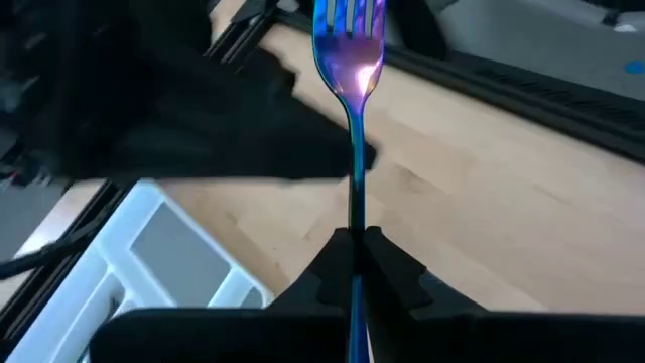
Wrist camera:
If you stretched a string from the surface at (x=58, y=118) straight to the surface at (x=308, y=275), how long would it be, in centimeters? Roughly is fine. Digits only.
8
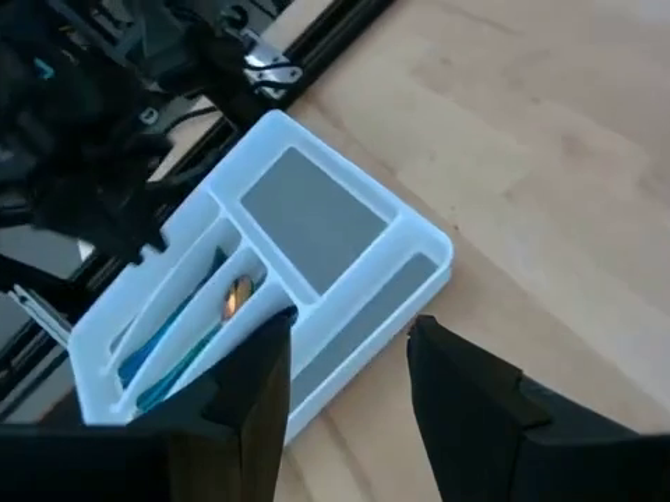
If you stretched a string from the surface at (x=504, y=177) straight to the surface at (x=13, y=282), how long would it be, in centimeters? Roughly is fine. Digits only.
58
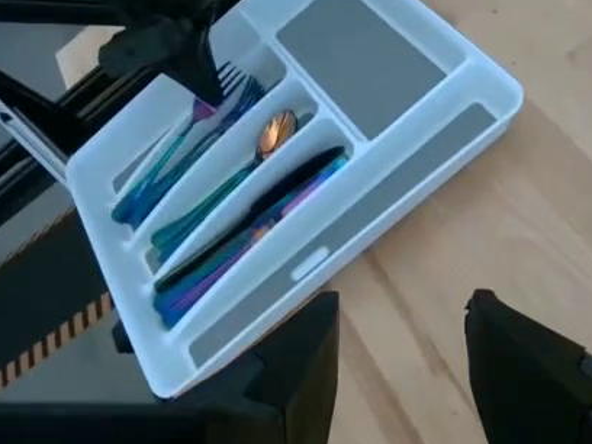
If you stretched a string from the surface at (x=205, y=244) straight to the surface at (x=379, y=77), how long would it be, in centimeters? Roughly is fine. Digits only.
23
